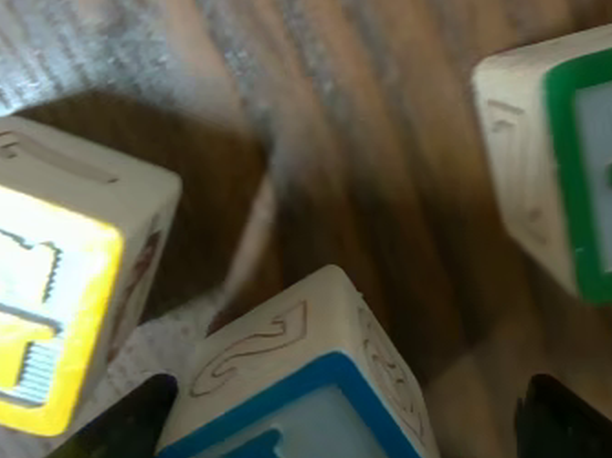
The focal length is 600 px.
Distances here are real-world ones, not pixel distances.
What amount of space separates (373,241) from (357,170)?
0.50 inches

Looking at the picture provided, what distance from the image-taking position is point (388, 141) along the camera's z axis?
9.6 centimetres

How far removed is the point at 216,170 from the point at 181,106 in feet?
0.038

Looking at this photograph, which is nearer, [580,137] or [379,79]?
[580,137]

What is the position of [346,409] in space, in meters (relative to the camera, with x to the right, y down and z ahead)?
(0.005, 0.023, 0.076)

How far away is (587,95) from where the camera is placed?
64 millimetres

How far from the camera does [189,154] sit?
9.7cm

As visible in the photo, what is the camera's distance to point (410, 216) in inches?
3.92

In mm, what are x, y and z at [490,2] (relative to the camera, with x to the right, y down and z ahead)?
(29, -35, 89)

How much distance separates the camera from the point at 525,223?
8.6cm

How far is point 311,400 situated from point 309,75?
49 millimetres

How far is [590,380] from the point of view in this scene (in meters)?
0.108

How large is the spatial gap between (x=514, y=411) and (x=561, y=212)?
0.184ft

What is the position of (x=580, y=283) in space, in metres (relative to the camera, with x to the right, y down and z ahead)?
(0.034, 0.007, 0.071)

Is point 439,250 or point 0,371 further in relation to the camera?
point 439,250

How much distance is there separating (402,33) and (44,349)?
67 millimetres

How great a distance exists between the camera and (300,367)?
0.075 meters

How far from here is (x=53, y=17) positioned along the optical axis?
92 mm

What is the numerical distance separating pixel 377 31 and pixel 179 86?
3.2 cm

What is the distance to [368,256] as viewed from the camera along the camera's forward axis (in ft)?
0.334
